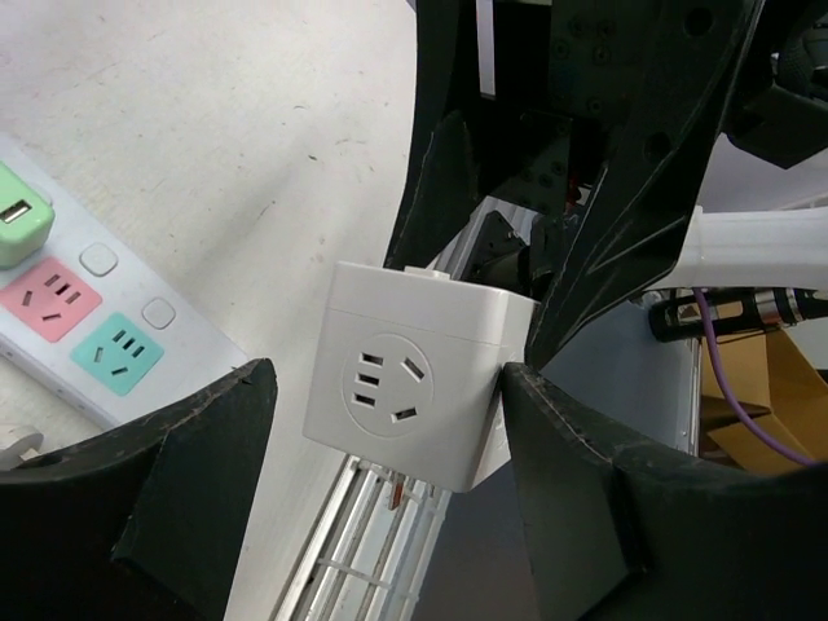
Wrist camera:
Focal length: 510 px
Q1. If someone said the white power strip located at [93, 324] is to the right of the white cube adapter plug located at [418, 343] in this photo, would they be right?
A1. no

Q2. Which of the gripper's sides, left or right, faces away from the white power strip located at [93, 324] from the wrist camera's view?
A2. right

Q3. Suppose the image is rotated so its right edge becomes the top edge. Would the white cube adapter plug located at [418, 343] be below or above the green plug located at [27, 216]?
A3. above

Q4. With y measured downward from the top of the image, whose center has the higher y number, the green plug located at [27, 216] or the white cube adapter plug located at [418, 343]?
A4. the white cube adapter plug

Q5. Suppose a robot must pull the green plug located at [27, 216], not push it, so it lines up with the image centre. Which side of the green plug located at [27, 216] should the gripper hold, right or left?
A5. right

